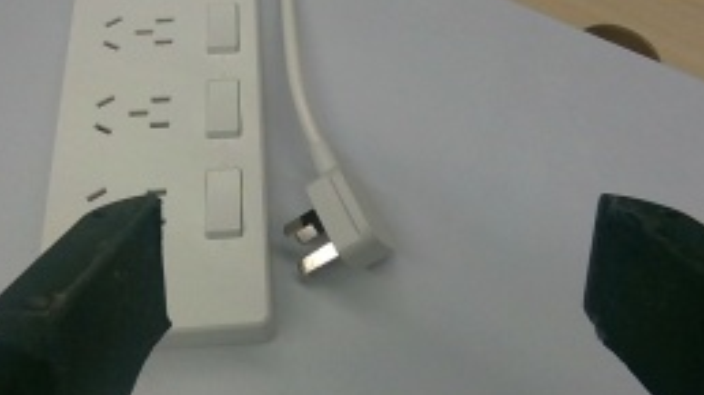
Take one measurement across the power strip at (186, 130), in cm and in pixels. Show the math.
Real span ~ 8.3 cm
Edge pixels: (59, 136), (261, 127)
Apparent span = sqrt((261 - 59)**2 + (136 - 127)**2) = 202 px
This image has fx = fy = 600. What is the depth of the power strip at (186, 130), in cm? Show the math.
Depth = focal length * real span / apparent span = 600 * 8.3 / 202 = 24.7 cm
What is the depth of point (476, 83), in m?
0.29
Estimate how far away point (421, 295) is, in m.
0.24
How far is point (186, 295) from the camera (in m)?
0.21
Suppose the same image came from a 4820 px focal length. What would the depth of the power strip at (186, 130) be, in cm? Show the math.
Depth = focal length * real span / apparent span = 4820 * 8.3 / 202 = 198.0 cm
